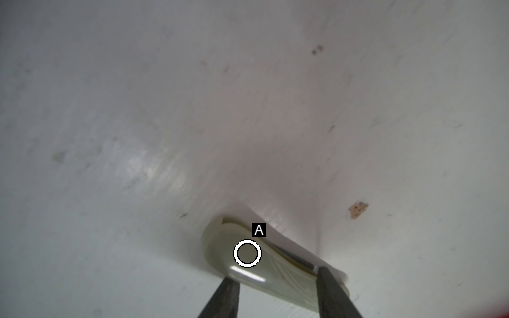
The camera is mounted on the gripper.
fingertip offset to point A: Left 1 centimetre, up 2 centimetres, back 1 centimetre
